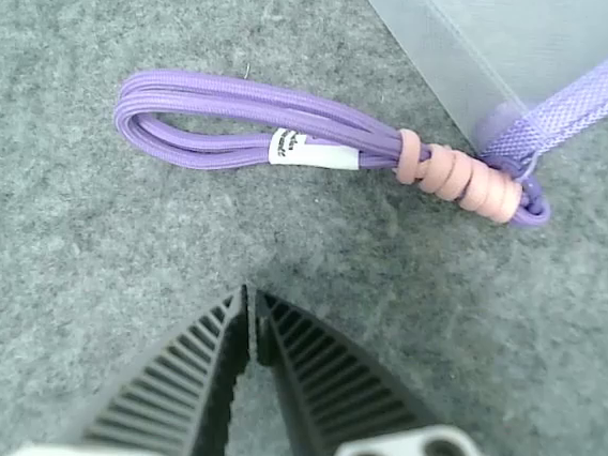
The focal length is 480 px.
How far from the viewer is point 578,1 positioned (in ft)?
0.610

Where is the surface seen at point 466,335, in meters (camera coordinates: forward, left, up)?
(0.153, -0.050, -0.033)

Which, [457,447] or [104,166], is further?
[104,166]

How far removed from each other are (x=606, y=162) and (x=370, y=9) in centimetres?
10.0

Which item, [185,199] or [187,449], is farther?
[185,199]

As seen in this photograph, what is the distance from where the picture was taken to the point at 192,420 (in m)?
0.083

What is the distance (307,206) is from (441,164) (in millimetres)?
45

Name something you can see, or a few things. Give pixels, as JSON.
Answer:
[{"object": "strap", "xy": [237, 124]}]

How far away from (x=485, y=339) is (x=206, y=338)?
90 mm

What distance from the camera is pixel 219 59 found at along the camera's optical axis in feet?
0.578

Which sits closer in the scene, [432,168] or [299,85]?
[432,168]

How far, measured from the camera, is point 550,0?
18.6 centimetres

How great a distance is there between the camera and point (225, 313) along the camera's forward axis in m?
0.121

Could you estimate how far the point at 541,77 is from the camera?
177 millimetres

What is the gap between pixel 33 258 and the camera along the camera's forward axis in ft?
0.510

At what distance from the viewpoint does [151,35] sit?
0.178 meters

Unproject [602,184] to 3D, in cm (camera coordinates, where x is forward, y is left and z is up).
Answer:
(16.7, -10.1, 1.5)

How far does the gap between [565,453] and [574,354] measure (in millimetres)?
29
